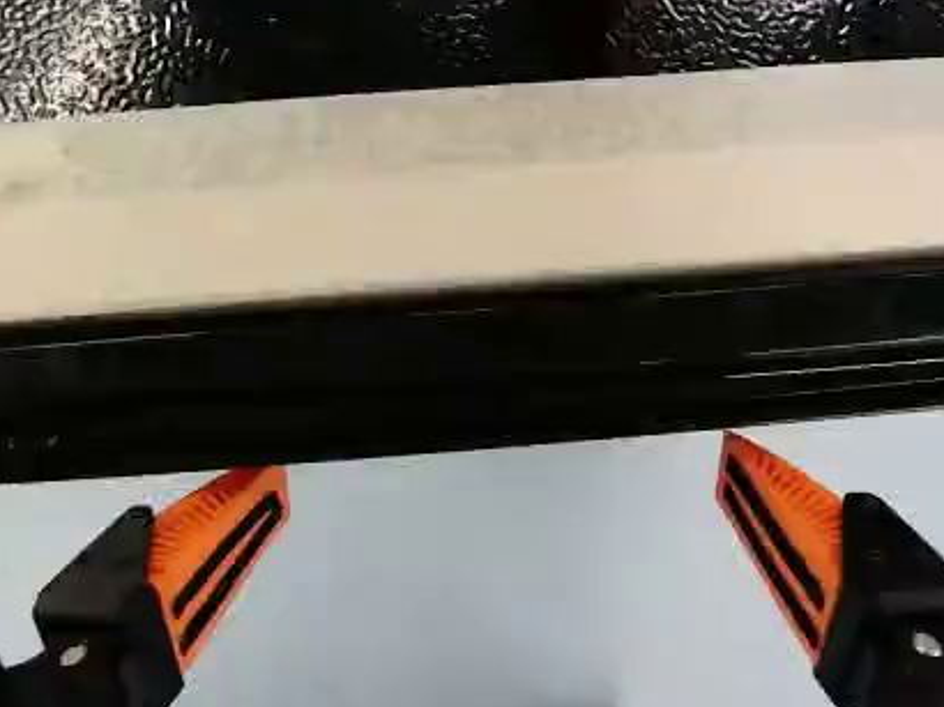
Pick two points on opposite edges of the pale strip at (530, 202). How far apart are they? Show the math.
Real size: about 4.9 cm
Edges: (522, 86), (537, 281)
Size in the image = sqrt((537 - 522)^2 + (281 - 86)^2) = 196 px
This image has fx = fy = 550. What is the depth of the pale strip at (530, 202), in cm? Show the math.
Depth = focal length * real size / size in the image = 550 * 4.9 / 196 = 13.8 cm
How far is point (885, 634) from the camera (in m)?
0.110
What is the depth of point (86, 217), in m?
0.131
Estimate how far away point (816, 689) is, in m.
0.880
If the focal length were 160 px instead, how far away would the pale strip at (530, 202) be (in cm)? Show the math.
Depth = focal length * real size / size in the image = 160 * 4.9 / 196 = 4.0 cm
